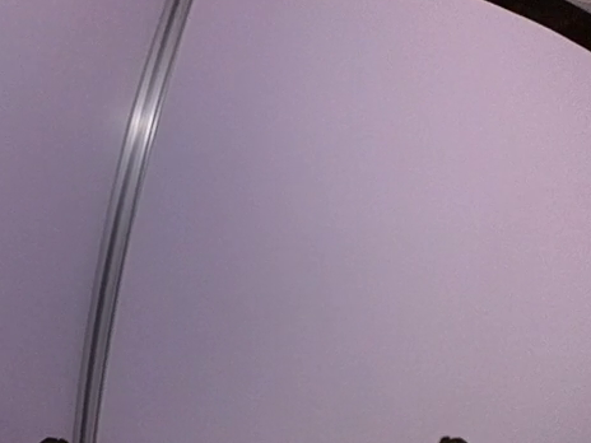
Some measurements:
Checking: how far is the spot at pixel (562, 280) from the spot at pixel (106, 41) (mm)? Just about 732 mm.
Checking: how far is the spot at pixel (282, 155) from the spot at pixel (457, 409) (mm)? Just about 469 mm.
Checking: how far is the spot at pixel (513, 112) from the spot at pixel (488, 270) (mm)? Just about 250 mm.
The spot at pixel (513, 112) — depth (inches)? It's 24.4 in away.
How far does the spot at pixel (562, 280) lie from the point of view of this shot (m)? Close to 0.624 m.
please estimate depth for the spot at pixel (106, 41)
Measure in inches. Close to 15.7 in.
